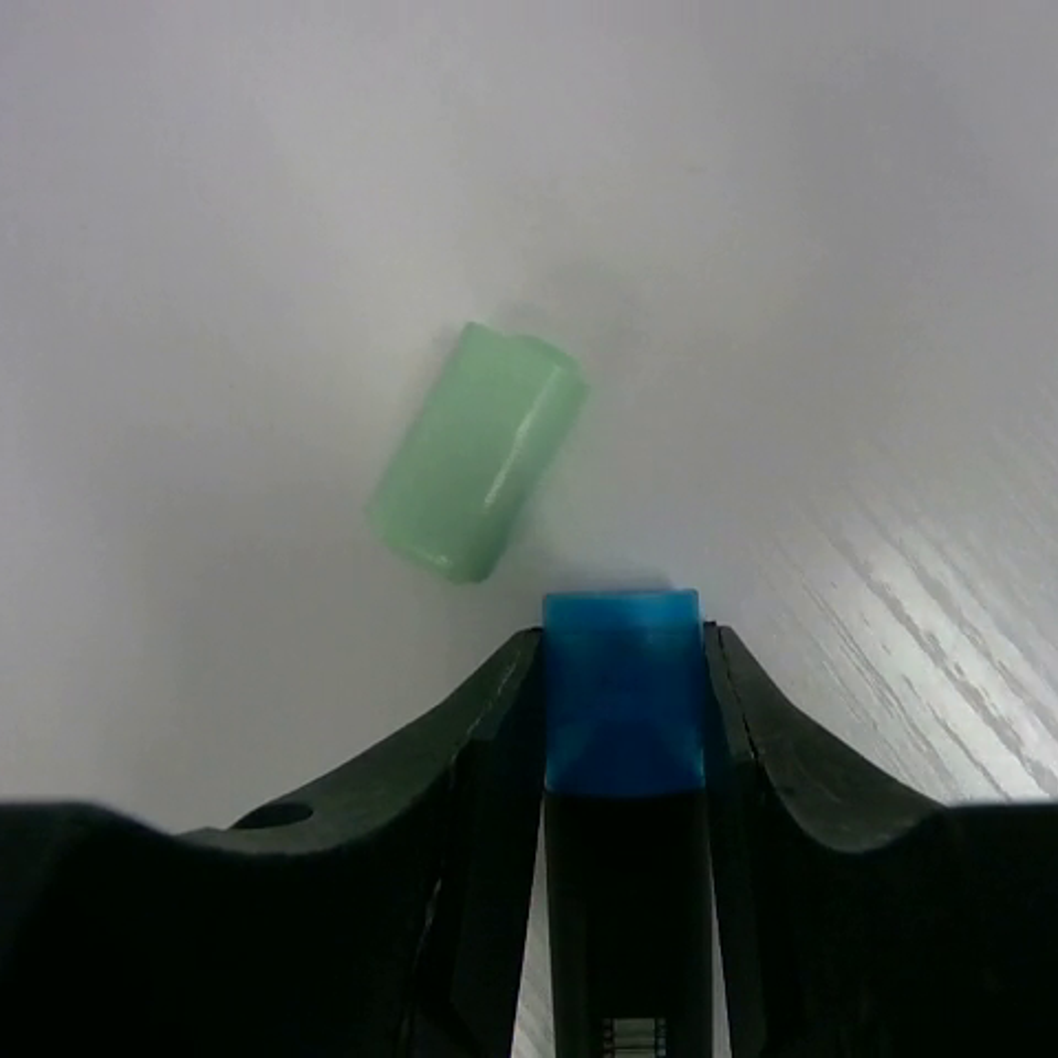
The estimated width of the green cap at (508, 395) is 2 cm.
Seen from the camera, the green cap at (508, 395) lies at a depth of 13 cm.
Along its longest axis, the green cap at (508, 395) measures 4 cm.
